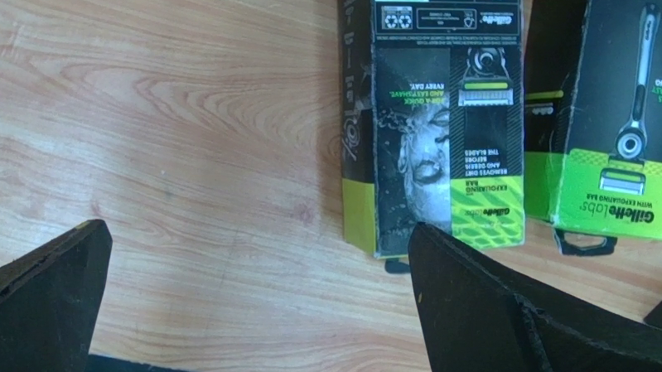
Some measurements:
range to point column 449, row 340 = 12 cm.
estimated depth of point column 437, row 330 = 13 cm.
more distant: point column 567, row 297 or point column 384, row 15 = Point column 384, row 15.
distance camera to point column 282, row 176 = 35 cm.
